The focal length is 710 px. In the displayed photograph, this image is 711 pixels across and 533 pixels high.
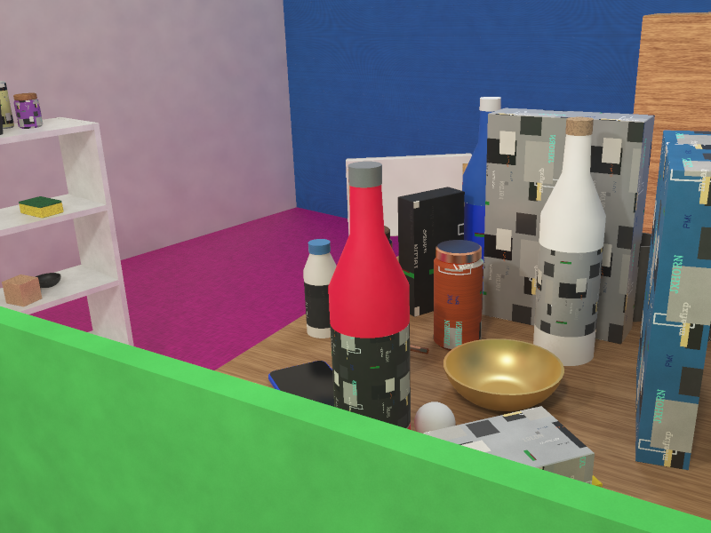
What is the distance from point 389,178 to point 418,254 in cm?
137.8

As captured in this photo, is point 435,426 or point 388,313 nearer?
point 388,313

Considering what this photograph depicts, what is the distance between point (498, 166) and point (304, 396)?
0.40 metres

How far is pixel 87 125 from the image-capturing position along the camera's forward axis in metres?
2.12

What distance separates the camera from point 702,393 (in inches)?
32.40

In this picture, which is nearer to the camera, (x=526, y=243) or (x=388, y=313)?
(x=388, y=313)

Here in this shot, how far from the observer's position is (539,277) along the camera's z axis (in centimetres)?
88.9

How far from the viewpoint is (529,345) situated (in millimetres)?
863

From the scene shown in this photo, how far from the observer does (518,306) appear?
101.1 centimetres

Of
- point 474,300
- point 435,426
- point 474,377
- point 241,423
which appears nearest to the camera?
point 241,423

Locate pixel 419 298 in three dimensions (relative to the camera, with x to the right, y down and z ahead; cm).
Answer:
(9.4, 4.7, 104.5)

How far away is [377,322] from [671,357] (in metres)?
0.27

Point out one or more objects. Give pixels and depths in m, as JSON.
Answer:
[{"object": "bottle", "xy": [370, 311], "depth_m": 0.638}, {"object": "box", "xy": [675, 303], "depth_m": 0.641}]

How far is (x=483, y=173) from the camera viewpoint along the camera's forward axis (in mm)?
1037

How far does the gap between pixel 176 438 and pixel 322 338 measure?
0.54 meters

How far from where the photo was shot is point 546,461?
0.60m

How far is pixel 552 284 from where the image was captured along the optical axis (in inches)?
34.19

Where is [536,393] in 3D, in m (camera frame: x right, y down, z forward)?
(0.192, 0.134, 0.757)
